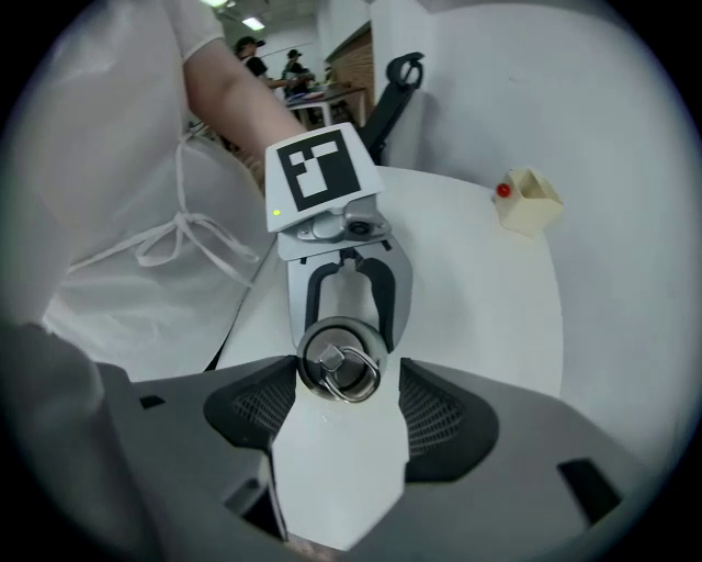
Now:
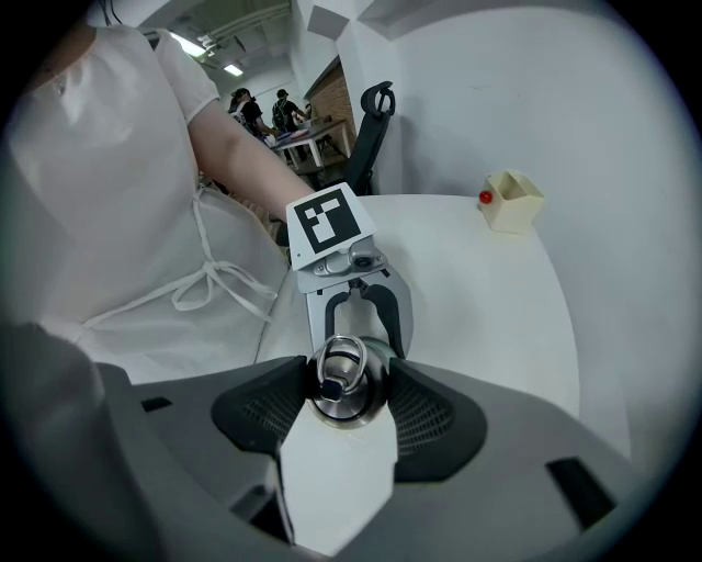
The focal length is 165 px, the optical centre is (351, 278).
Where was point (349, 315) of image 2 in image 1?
[339, 290]
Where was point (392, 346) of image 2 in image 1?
[381, 332]
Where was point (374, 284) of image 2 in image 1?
[371, 258]
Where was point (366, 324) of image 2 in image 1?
[357, 303]
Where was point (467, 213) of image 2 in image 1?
[480, 204]
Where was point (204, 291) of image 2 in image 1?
[171, 245]
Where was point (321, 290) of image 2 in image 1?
[306, 258]
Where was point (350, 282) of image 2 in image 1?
[342, 251]
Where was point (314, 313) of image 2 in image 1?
[294, 285]
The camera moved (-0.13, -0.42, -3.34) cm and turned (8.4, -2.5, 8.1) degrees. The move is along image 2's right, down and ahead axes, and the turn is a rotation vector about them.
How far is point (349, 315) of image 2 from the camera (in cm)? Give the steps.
In image 1: (339, 290)
Lens distortion: small
Without the rotation = (339, 290) rotated by (-8.4, 2.5, -8.1) degrees = (350, 316)
Shift in x = 350 - 349 = 1 px, too small to triangulate
Depth by eye ≈ 30.0 cm
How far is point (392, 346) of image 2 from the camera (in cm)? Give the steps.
In image 1: (381, 332)
Lens distortion: small
Without the rotation = (381, 332) rotated by (-8.4, 2.5, -8.1) degrees = (400, 355)
Shift in y = 355 - 346 = 9 px, too small to triangulate
Depth by eye ≈ 18.5 cm
